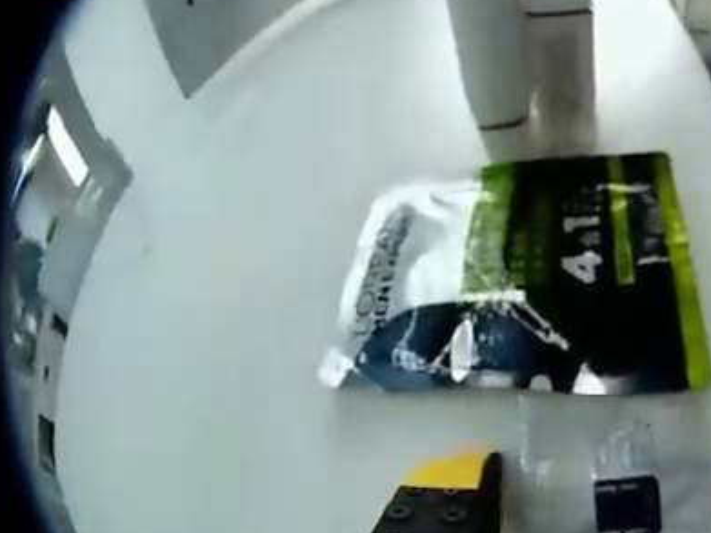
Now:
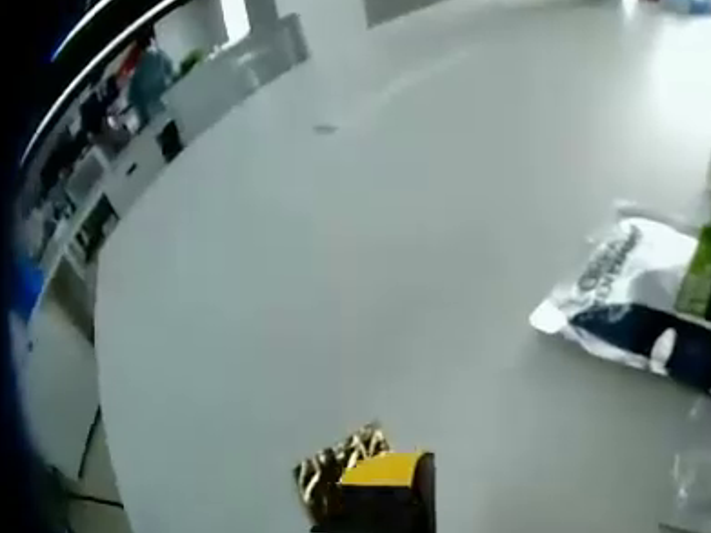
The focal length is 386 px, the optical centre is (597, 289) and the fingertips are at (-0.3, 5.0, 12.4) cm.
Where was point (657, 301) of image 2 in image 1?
[442, 291]
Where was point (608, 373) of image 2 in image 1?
[416, 407]
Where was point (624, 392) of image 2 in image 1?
[436, 423]
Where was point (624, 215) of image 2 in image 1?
[390, 199]
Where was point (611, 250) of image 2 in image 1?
[383, 250]
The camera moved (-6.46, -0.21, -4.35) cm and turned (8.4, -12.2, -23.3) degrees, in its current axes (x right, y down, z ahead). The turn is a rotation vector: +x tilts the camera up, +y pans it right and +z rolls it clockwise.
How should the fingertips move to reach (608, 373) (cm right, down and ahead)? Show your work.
Same point in image 1: (416, 407)
Lens distortion: too large to triangulate
Depth by eye: about 18.2 cm
Right of the camera = (x - centre x) * depth / focal length = (608 - 597) * 18.2 / 386 = 0.5 cm
Down from the camera = (y - centre y) * depth / focal length = (373 - 289) * 18.2 / 386 = 4.0 cm
Offset = (right, down, depth) - fingertips = (0.5, 4.0, 18.2) - (-0.3, 5.0, 12.4) = (0.8, -1.0, 5.8) cm
Would closing now pinch that exact spot? no
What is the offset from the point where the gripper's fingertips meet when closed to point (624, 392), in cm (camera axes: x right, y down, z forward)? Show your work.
Same point in image 1: (436, 423)
Lens distortion: too large to triangulate
Depth by eye: about 17.6 cm
Right of the camera = (x - centre x) * depth / focal length = (624 - 597) * 17.6 / 386 = 1.2 cm
Down from the camera = (y - centre y) * depth / focal length = (392 - 289) * 17.6 / 386 = 4.7 cm
Offset = (right, down, depth) - fingertips = (1.2, 4.7, 17.6) - (-0.3, 5.0, 12.4) = (1.5, -0.3, 5.2) cm
Would closing now pinch that exact spot? no
